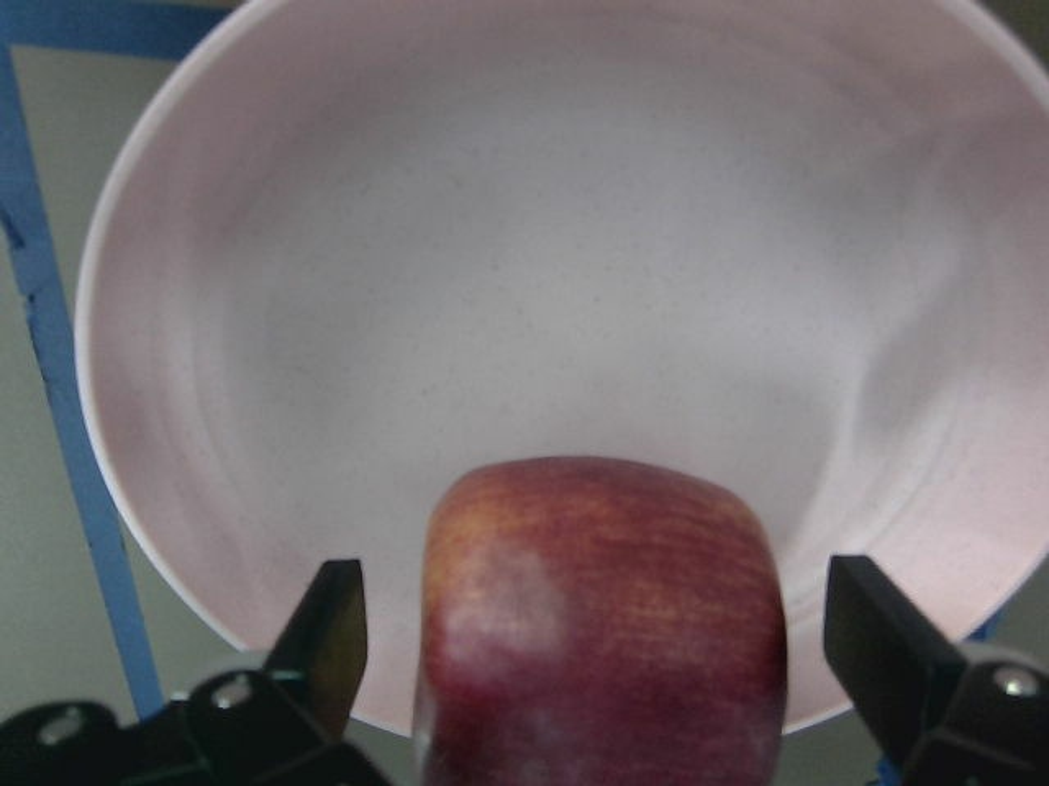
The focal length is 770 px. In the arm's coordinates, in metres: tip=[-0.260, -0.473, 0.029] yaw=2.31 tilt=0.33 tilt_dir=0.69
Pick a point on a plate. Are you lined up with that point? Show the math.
Plate: at (413, 241)
Where the gripper would land: (589, 488)
Offset right in the image ≈ -0.035 m
Offset up in the image ≈ 0.063 m
Image right, in the arm's axes = (cos(yaw), sin(yaw)) = (cos(2.31), sin(2.31)) = (-0.674, 0.739)
Image up, in the arm's axes = (-sin(yaw), cos(yaw)) = (-0.739, -0.674)
Move = offset right · image right + offset up · image up = -0.035 · (-0.674, 0.739) + 0.063 · (-0.739, -0.674) = (-0.023, -0.068) m
Target = tip + move = (-0.260, -0.473) + (-0.023, -0.068) = (-0.283, -0.541) m
Length of the move = √((-0.023)² + (-0.068)²) = 0.072 m
Lined up (within 0.02 m)? 0.072 ≥ 0.02, so no
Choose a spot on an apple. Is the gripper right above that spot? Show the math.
Apple: at (607, 631)
Where the gripper would land: (589, 488)
Offset right in the image ≈ 0.000 m
Offset up in the image ≈ 0.023 m (measured parallel to the ground, though from here the point appears below the landing spot)
Image right, in the arm's axes = (cos(yaw), sin(yaw)) = (cos(2.31), sin(2.31)) = (-0.674, 0.739)
Image up, in the arm's axes = (-sin(yaw), cos(yaw)) = (-0.739, -0.674)
Move = offset right · image right + offset up · image up = 0.000 · (-0.674, 0.739) + 0.023 · (-0.739, -0.674) = (-0.017, -0.016) m
Target = tip + move = (-0.260, -0.473) + (-0.017, -0.016) = (-0.277, -0.489) m
Length of the move = √((-0.017)² + (-0.016)²) = 0.023 m
Lined up (within 0.02 m)? 0.023 ≥ 0.02, so no
